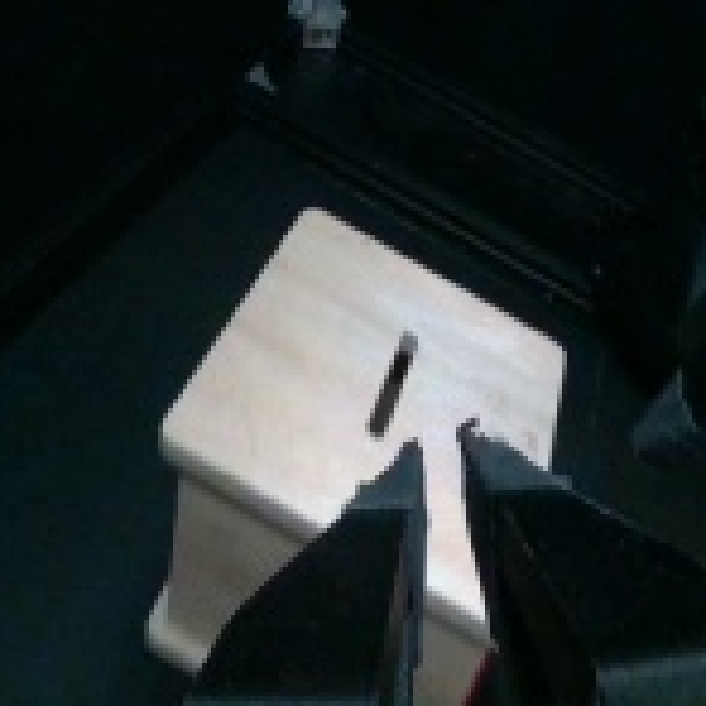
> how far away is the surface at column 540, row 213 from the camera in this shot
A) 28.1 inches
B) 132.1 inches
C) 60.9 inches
A)
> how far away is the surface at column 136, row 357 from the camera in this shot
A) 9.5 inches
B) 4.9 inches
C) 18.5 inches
C)
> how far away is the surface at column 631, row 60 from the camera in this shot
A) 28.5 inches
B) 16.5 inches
A)
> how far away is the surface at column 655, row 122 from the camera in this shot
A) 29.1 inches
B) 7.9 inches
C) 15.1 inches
A)
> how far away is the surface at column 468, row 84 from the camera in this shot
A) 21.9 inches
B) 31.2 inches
B)
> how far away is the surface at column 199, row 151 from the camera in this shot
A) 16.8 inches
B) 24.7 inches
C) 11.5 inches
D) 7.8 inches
B)
